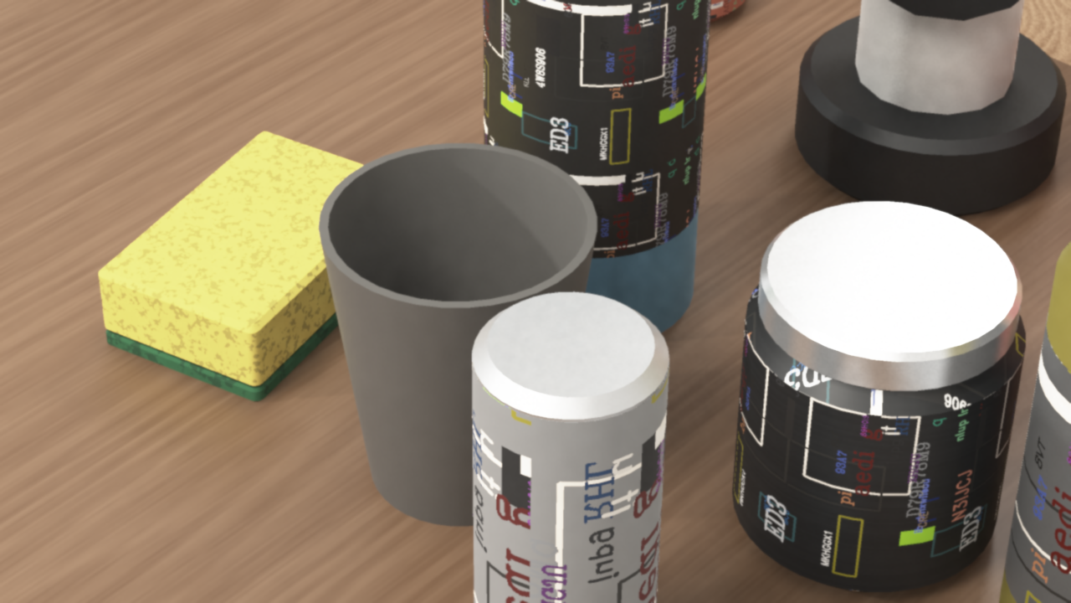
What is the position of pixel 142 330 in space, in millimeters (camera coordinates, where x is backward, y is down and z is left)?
(-867, 10, 136)

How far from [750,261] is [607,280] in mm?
81

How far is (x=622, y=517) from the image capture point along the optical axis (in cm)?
68.1

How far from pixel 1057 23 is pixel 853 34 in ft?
1.572

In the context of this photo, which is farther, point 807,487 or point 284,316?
point 284,316

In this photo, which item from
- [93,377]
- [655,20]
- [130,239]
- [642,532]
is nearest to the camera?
[642,532]

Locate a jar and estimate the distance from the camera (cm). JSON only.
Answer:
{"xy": [878, 396], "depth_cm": 73.8}

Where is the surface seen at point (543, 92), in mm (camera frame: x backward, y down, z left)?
(-822, -68, -3)

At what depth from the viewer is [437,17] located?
1.057 m

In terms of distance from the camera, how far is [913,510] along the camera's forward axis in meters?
0.760

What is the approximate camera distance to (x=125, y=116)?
3.266 feet

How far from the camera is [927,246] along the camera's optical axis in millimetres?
769

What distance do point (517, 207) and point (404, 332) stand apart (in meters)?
0.078

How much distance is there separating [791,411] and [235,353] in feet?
0.665

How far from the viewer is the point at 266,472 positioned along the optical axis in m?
0.831

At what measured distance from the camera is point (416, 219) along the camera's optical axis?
32.06 inches

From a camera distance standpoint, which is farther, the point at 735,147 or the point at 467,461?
the point at 735,147

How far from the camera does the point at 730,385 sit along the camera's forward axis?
2.848ft
